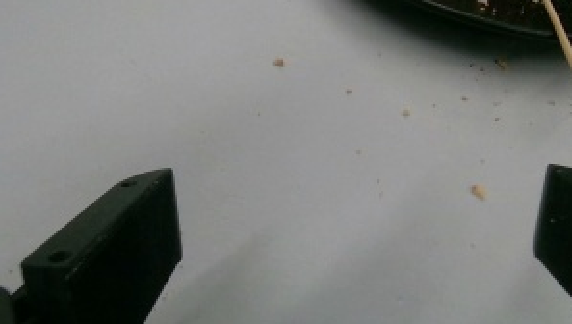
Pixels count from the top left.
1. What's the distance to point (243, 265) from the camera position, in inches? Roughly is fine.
Depth: 5 inches.
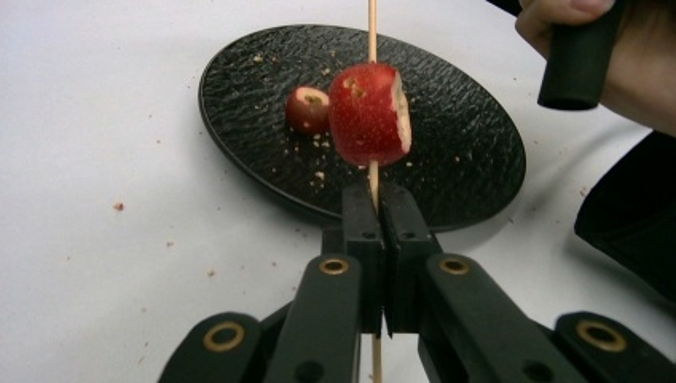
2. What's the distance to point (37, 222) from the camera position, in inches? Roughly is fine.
Depth: 6 inches.
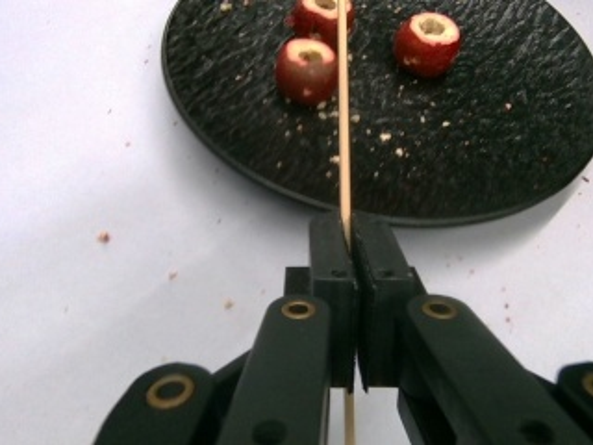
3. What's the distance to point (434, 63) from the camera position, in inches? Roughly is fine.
Depth: 8 inches.
